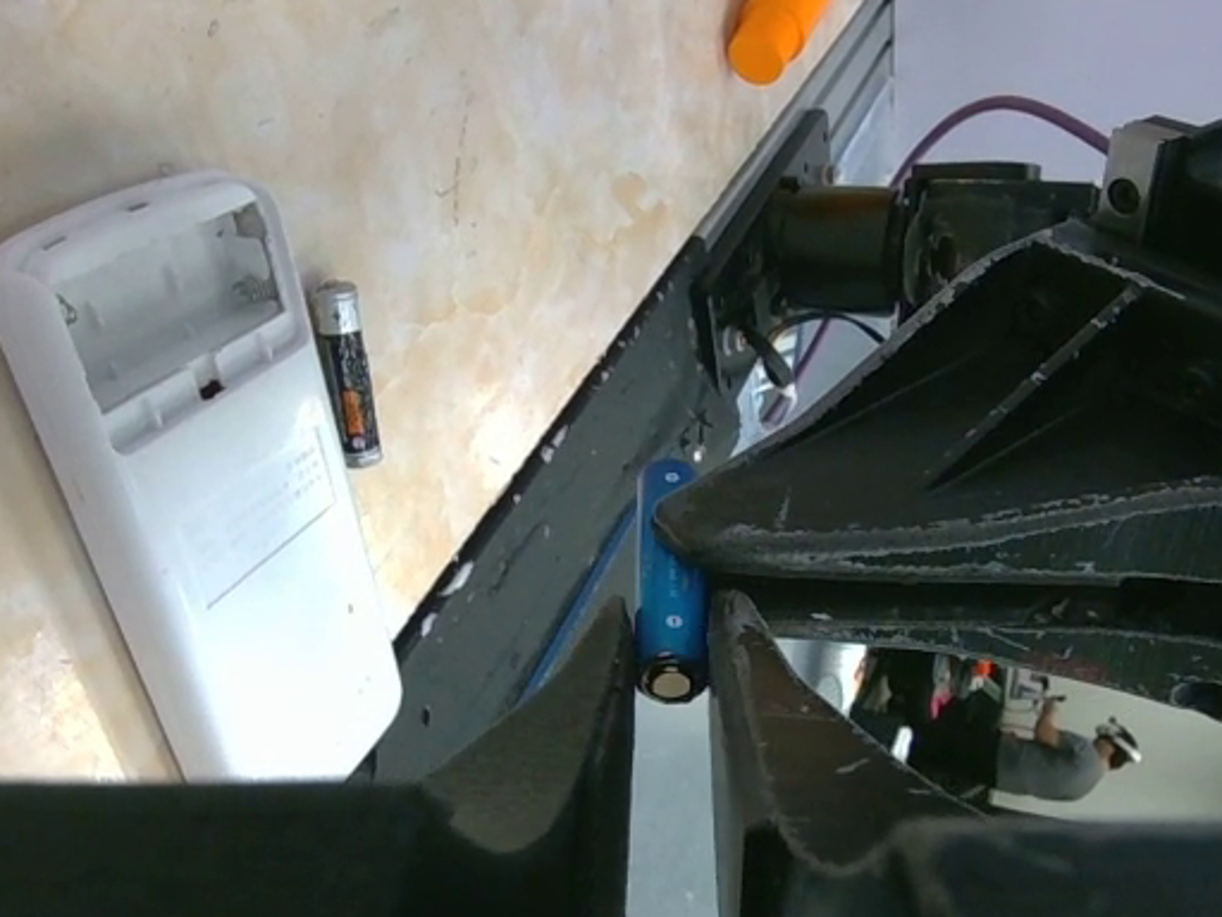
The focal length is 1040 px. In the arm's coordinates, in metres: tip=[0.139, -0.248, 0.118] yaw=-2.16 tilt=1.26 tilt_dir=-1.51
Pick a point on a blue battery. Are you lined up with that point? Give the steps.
Blue battery: at (671, 602)
Where the gripper would land if lowered straight down: (197, 541)
Gap right in the picture ~ -0.002 m
Gap up in the picture ~ 0.003 m
Picture right, in the arm's axes = (cos(yaw), sin(yaw)) = (cos(-2.16), sin(-2.16)) = (-0.556, -0.831)
Picture up, in the arm's axes = (-sin(yaw), cos(yaw)) = (0.831, -0.556)
Move = gap right * picture right + gap up * picture up = -0.002 * (-0.556, -0.831) + 0.003 * (0.831, -0.556) = (0.004, 0.000) m
Goal = tip + move = (0.139, -0.248) + (0.004, 0.000) = (0.143, -0.248) m
Length of the move = sqrt(0.004**2 + 0.000**2) = 0.004 m
Lined up (within 0.02 m)? 0.004 < 0.02, so yes
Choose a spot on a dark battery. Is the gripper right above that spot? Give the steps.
Dark battery: at (335, 297)
Where the gripper would land if lowered straight down: (197, 541)
Gap right in the picture ~ 0.052 m
Gap up in the picture ~ 0.039 m
Picture right, in the arm's axes = (cos(yaw), sin(yaw)) = (cos(-2.16), sin(-2.16)) = (-0.556, -0.831)
Picture up, in the arm's axes = (-sin(yaw), cos(yaw)) = (0.831, -0.556)
Move = gap right * picture right + gap up * picture up = 0.052 * (-0.556, -0.831) + 0.039 * (0.831, -0.556) = (0.003, -0.065) m
Goal = tip + move = (0.139, -0.248) + (0.003, -0.065) = (0.142, -0.313) m
Length of the move = sqrt(0.003**2 + (-0.065)**2) = 0.065 m
Lined up (within 0.02 m)? 0.065 >= 0.02, so no
